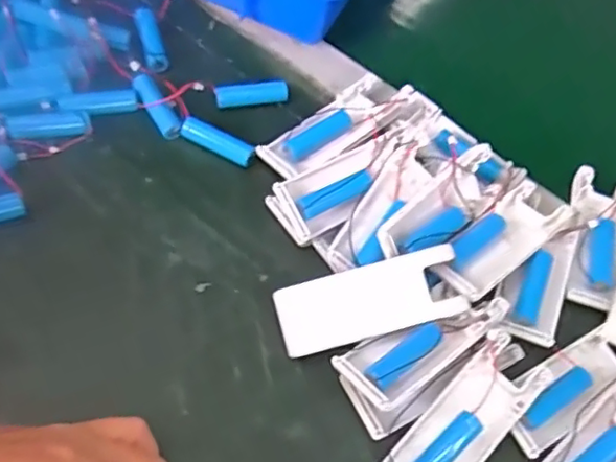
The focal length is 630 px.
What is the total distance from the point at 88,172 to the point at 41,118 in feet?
0.162

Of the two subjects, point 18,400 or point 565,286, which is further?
point 565,286

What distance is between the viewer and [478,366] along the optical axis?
353 millimetres

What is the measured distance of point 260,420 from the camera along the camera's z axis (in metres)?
0.340

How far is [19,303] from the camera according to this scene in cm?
35.2

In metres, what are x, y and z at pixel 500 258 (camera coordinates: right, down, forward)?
(0.116, 0.017, 0.380)

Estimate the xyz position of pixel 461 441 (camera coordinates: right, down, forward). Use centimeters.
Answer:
(8.1, 11.1, 33.0)

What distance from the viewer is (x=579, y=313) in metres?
0.392

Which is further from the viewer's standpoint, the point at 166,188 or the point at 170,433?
the point at 166,188

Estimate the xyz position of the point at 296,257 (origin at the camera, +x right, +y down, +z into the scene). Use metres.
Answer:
(-0.007, 0.016, 0.384)

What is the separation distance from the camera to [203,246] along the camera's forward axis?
38.3 centimetres

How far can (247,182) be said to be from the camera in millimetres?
407

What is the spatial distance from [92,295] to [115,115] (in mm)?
127

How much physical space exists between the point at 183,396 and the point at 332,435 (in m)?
0.083

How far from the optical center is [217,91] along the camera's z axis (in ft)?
1.381

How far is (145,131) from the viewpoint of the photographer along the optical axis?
0.414 m

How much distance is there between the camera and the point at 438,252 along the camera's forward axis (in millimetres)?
347

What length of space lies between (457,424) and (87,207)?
0.245m

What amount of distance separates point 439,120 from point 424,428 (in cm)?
21.6

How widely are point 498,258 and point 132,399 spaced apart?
8.91 inches

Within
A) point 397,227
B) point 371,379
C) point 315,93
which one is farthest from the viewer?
point 315,93

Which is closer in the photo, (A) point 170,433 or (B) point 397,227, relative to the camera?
(A) point 170,433

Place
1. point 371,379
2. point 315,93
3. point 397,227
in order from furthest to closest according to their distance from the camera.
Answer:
point 315,93 → point 397,227 → point 371,379
